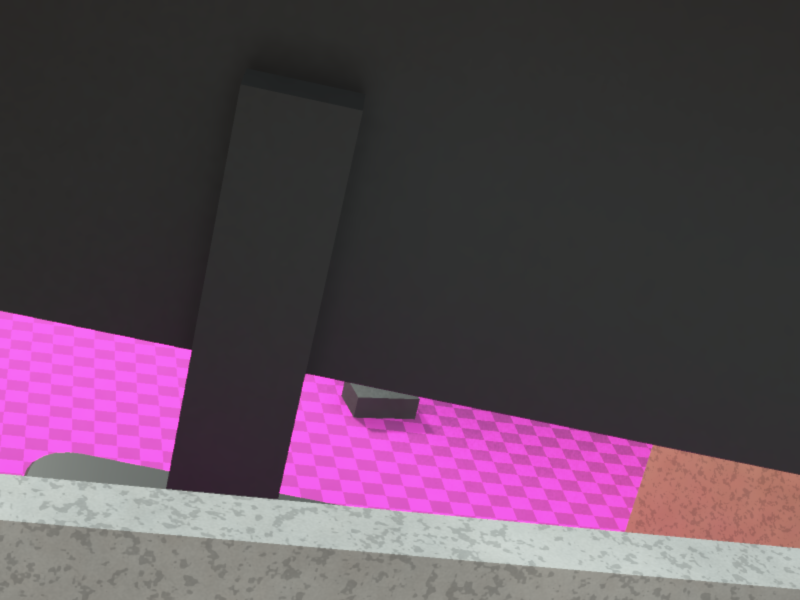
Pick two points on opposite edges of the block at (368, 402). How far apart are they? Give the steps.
Actual span ≈ 4.8 cm
Opposite edges: (343, 398), (415, 412)
Span in pixels = √((415 - 343)² + (412 - 398)²) = 73 px
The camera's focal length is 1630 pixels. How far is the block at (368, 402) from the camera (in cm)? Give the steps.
Depth = focal length × actual span / span in pixels = 1630 × 4.8 / 73 = 107.2 cm
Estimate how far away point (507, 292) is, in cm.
78.5
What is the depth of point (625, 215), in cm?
76.8
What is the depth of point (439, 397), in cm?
80.9
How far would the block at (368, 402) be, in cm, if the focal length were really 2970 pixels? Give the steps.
Depth = focal length × actual span / span in pixels = 2970 × 4.8 / 73 = 195.3 cm
